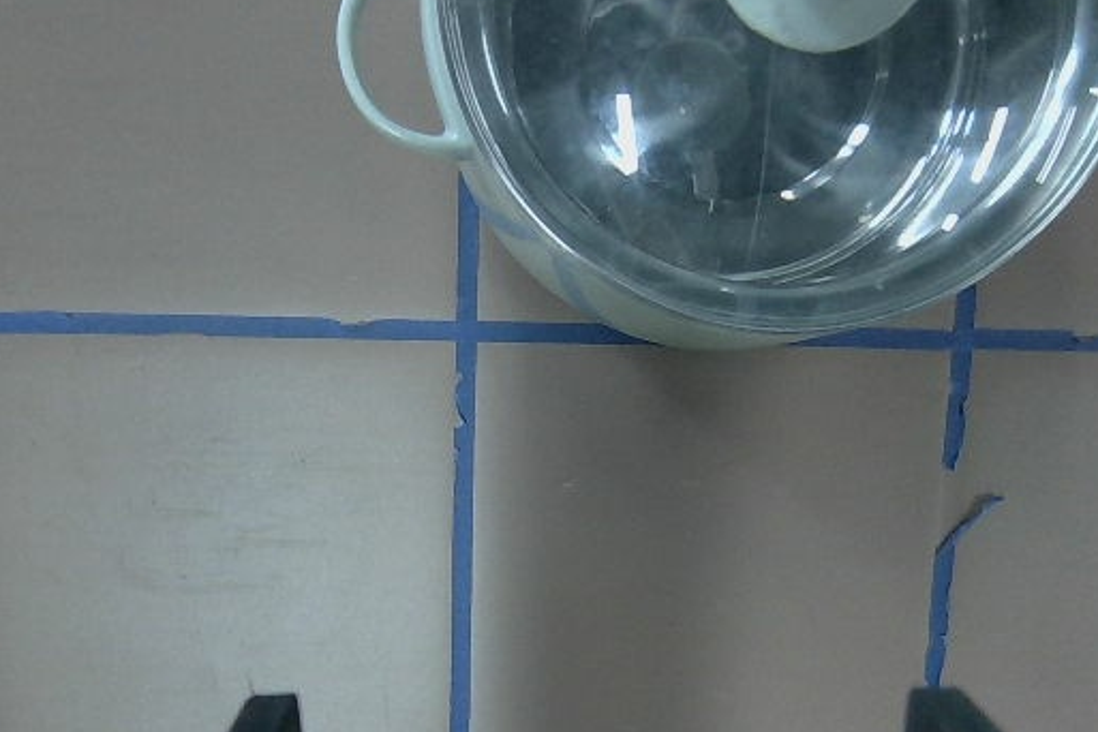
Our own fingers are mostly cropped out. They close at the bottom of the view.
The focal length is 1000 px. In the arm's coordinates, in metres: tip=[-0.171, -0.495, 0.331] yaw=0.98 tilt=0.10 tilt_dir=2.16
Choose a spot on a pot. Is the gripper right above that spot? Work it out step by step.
Pot: pixel (748, 170)
Spot straight below the gripper: (542, 479)
Error right in the picture ≈ 0.089 m
Error up in the picture ≈ 0.138 m
Picture right, in the arm's axes = (cos(yaw), sin(yaw)) = (cos(0.98), sin(0.98)) = (0.557, 0.830)
Picture up, in the arm's axes = (-sin(yaw), cos(yaw)) = (-0.830, 0.557)
Move = error right × picture right + error up × picture up = 0.089 × (0.557, 0.830) + 0.138 × (-0.830, 0.557) = (-0.065, 0.151) m
Goal = tip + move = (-0.171, -0.495) + (-0.065, 0.151) = (-0.236, -0.344) m
Distance to move = √((-0.065)² + 0.151²) = 0.164 m
Lined up (within 0.02 m)? 0.164 ≥ 0.02, so no
